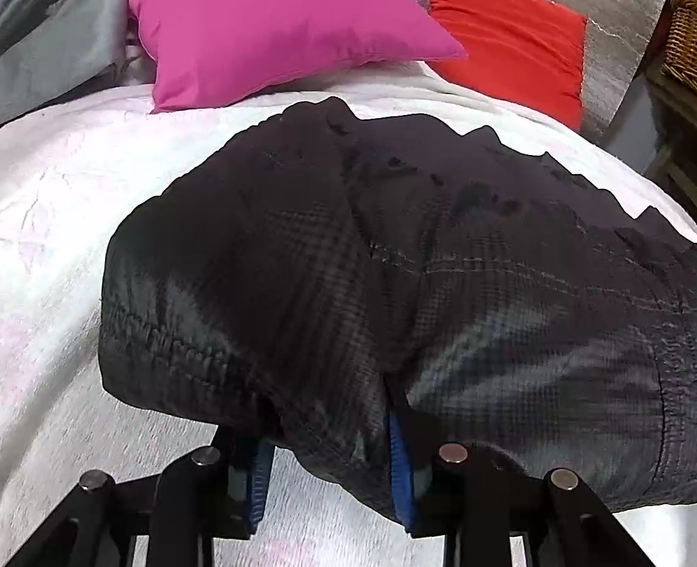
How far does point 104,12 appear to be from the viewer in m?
0.325

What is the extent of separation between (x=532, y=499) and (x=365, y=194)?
0.162 meters

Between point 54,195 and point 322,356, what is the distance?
266 millimetres

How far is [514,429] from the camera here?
0.119m

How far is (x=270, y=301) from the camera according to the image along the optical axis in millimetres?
120

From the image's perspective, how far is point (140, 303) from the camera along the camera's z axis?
10.7 cm

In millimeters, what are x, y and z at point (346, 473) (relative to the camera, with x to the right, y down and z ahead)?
(0, 55, 100)

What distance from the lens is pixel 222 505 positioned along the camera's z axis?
2.71 inches

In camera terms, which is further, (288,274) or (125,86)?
(125,86)

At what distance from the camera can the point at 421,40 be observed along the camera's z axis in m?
0.394

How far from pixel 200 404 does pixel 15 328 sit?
0.150 m

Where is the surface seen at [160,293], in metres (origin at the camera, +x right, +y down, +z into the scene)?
(-0.058, 0.003, 0.107)

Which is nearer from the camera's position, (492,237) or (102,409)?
(102,409)

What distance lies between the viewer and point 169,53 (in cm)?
31.6

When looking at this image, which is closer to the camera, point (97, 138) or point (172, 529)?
point (172, 529)

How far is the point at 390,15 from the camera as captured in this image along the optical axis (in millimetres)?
377

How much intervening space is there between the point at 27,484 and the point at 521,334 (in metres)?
0.224

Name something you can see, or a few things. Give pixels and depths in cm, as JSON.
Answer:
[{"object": "dark checked jacket", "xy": [446, 296], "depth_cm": 15.1}]
